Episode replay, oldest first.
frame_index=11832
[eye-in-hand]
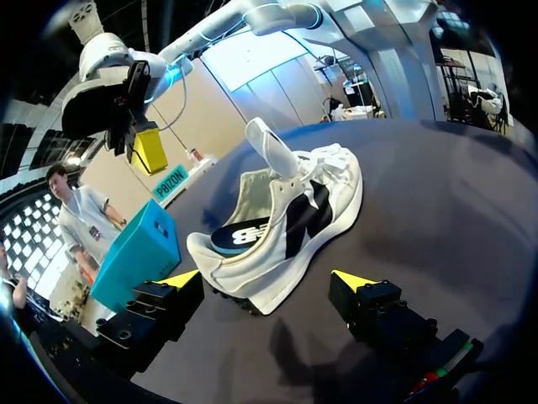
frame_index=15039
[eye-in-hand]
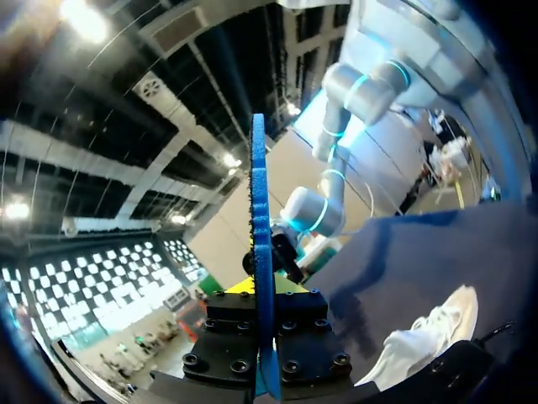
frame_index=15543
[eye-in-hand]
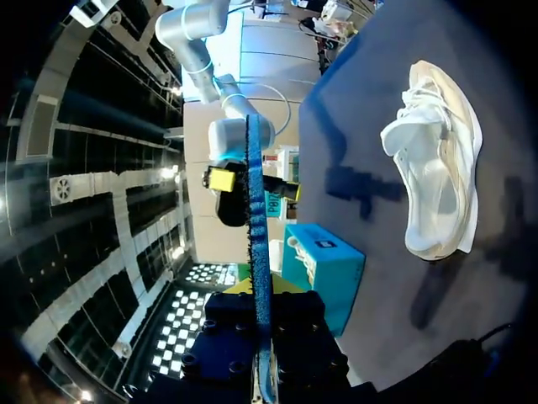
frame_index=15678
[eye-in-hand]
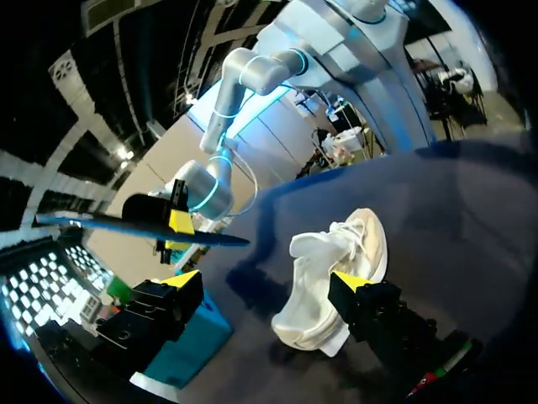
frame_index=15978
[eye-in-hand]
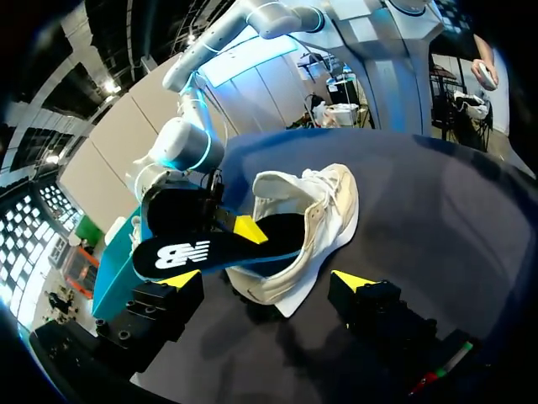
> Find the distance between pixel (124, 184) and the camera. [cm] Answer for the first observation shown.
Roughly 186.7 cm.
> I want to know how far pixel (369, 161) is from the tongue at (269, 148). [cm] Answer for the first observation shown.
Straight line: 24.1 cm.
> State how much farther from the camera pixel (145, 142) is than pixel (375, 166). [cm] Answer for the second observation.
The gap is 245.3 cm.
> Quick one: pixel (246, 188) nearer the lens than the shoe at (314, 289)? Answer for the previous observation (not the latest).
no
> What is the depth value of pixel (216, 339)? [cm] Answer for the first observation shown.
Roughly 19.1 cm from the viewpoint.
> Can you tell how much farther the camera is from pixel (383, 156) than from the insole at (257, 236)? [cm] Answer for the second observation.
My estimate is 195.4 cm.
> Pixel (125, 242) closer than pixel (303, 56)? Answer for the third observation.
no
